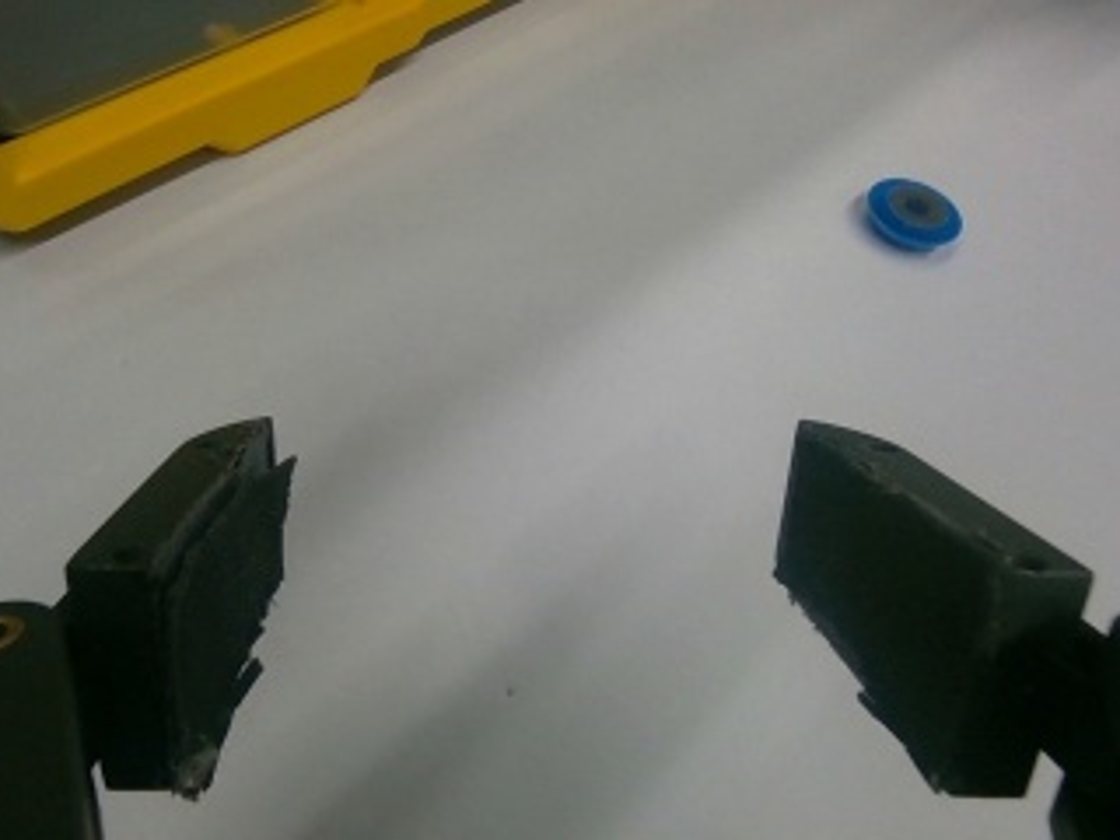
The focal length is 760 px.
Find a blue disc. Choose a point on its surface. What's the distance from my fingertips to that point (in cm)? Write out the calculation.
Where the fingertips would meet: at (534, 463), depth ≈ 11.2 cm
Blue disc: at (915, 218), depth ≈ 23.4 cm
Ahead = object depth - fingertip depth = 23.4 - 11.2 = 12.2 cm
Right of the fingertips ≈ 13.0 cm
Down from the fingertips ≈ -6.9 cm
Distance = √(ahead² + right² + down²) = √(12.2² + 13.0² + (-6.9)²) = 19.1 cm
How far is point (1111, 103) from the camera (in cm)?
28.2
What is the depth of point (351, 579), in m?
0.17
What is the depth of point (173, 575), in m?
0.07
